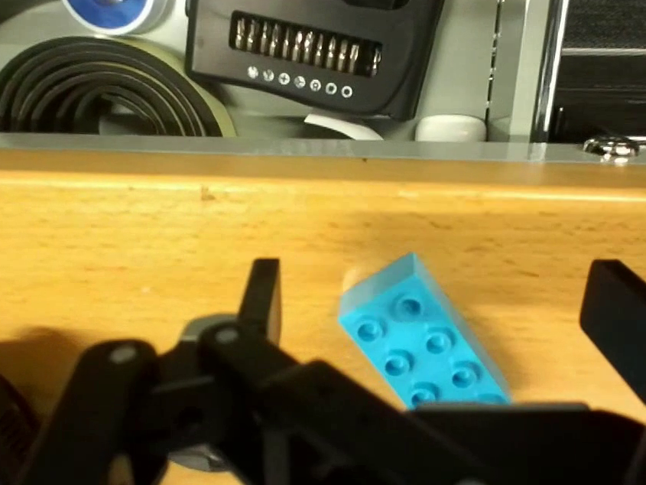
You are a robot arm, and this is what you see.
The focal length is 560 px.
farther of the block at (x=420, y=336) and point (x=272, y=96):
point (x=272, y=96)
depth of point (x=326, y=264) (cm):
21.1
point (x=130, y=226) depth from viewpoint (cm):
21.1
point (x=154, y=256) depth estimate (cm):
21.6
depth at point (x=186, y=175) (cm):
20.6
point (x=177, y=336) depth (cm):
23.1
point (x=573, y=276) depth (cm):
20.6
